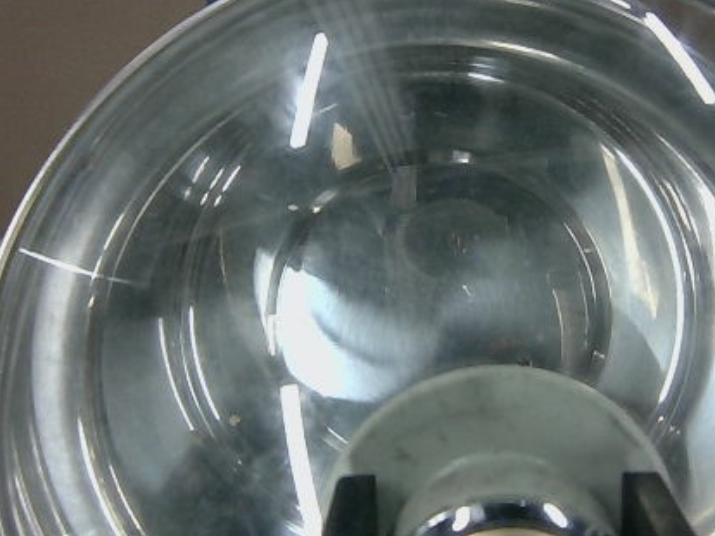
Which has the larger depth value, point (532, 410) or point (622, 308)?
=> point (622, 308)
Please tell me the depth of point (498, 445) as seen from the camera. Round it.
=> 0.15m
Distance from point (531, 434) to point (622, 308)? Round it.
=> 0.11m
